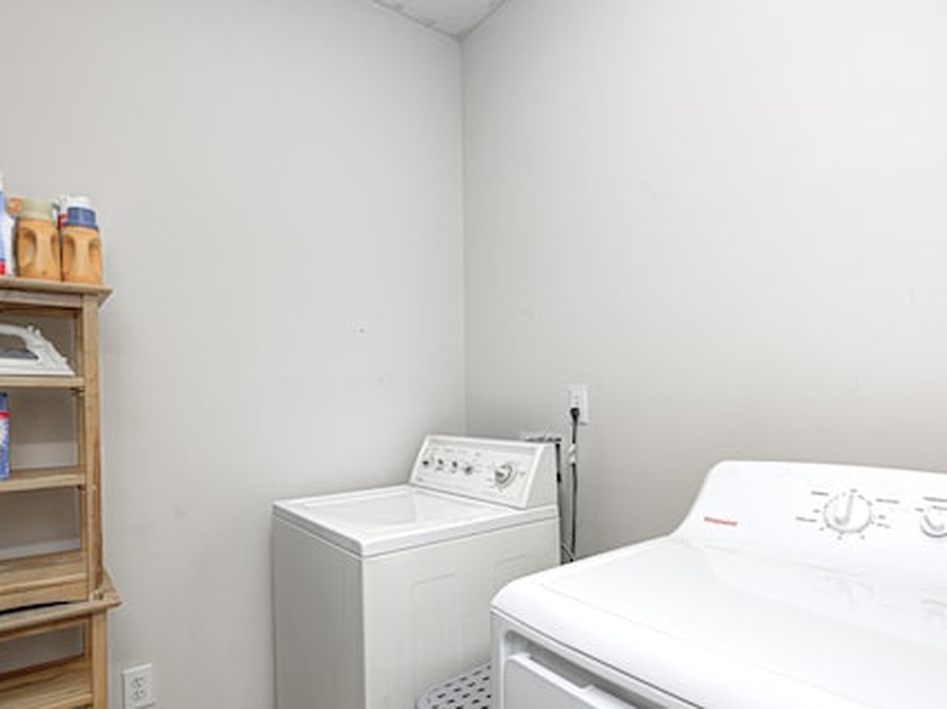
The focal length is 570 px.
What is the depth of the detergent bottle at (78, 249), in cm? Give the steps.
Endpoints: (78, 203), (83, 284)
Real span: about 18.1 cm
Span in pixels = sqrt((83 - 78)^2 + (284 - 203)^2) = 81 px
Distance = focal length * real span / span in pixels = 570 * 18.1 / 81 = 127.4 cm
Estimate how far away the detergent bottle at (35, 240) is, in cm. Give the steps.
Endpoints: (35, 199), (37, 280)
Real span: about 17.2 cm
Span in pixels = sqrt((37 - 35)^2 + (280 - 199)^2) = 81 px
Distance = focal length * real span / span in pixels = 570 * 17.2 / 81 = 121.0 cm
